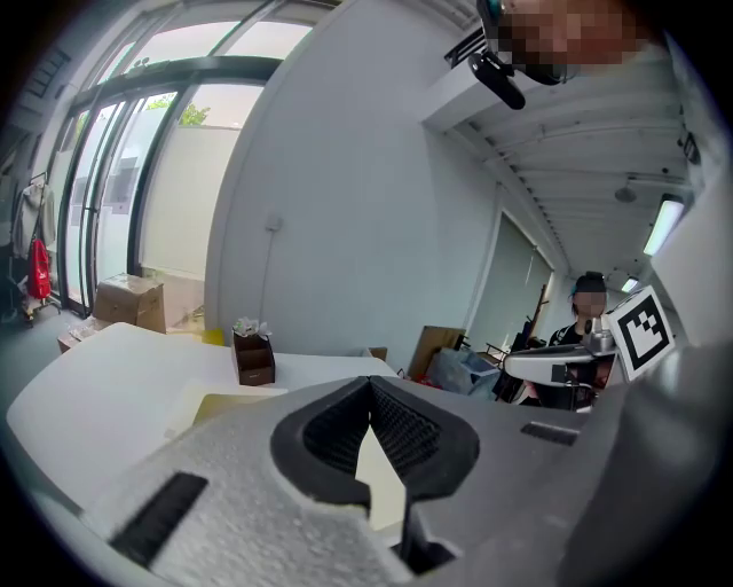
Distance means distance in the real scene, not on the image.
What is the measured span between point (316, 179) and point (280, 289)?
0.717 metres

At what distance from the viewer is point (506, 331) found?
2.381 meters

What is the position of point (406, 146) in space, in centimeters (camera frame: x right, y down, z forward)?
(28.6, -108.6, 103.8)

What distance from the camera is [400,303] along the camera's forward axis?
132.6 cm

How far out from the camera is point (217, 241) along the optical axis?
31.46 inches

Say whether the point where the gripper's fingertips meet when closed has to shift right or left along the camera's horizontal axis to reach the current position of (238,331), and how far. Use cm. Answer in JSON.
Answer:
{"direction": "left", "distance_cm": 37.6}

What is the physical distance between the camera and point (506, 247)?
1.889 m

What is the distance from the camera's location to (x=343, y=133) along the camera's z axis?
2.913ft

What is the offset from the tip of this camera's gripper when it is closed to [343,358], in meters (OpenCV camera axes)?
(-0.106, 0.212, 0.559)

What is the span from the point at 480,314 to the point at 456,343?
64.6 cm

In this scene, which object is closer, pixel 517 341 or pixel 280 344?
pixel 280 344

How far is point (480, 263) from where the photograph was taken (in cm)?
156.9

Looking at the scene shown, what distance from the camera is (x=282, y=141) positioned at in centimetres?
78.9

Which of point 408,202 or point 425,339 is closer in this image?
point 408,202

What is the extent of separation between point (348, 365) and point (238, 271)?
854 mm

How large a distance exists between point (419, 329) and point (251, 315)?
4.286 feet

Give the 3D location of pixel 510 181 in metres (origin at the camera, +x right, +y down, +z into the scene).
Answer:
(1.573, -1.224, 1.383)

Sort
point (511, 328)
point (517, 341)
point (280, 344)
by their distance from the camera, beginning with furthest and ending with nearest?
point (511, 328)
point (517, 341)
point (280, 344)

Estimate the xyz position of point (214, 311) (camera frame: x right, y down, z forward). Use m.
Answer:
(-0.962, 0.117, 0.880)

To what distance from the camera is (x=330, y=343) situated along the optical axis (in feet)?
3.964

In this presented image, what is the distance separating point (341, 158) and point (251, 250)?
801mm

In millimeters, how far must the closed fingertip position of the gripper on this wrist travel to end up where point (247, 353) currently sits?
460

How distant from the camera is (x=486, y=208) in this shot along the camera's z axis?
1.444 m

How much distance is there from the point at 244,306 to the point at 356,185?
3.459 ft

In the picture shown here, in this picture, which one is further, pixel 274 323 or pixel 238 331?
pixel 274 323

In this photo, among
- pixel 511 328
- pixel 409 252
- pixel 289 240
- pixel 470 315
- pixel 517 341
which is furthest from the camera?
pixel 511 328

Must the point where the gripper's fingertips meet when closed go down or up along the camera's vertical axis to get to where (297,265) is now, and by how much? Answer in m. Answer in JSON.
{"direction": "up", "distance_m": 0.221}
